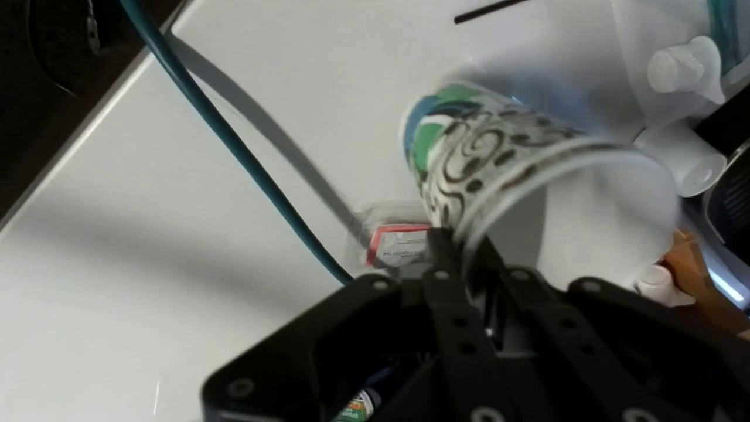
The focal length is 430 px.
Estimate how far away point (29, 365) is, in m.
0.326
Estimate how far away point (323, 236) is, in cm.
31.2
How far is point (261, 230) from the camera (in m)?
0.296
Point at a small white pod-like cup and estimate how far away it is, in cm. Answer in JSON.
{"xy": [683, 159], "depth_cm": 30.0}
